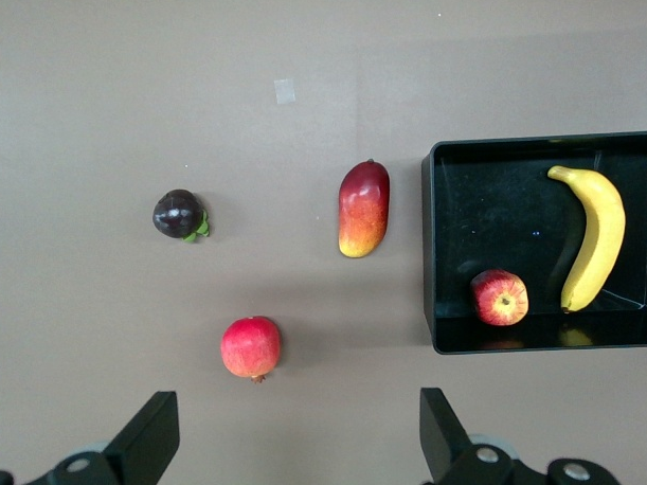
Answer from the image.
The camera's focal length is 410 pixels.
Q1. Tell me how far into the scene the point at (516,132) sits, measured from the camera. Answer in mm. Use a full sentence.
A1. The camera sees the point at (516,132) at a depth of 526 mm.

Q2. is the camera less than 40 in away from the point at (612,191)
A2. Yep

